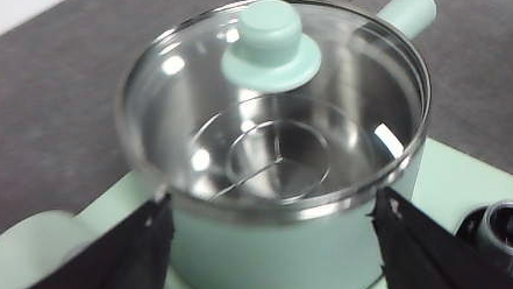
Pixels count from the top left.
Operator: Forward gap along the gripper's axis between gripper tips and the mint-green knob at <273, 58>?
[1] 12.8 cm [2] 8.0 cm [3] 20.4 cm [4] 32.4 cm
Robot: [1]
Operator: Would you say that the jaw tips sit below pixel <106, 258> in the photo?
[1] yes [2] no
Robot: [2]
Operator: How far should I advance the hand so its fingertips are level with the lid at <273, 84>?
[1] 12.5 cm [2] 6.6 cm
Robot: [1]
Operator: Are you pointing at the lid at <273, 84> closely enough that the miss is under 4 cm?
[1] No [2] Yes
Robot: [2]
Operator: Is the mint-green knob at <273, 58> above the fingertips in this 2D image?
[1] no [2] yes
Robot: [2]
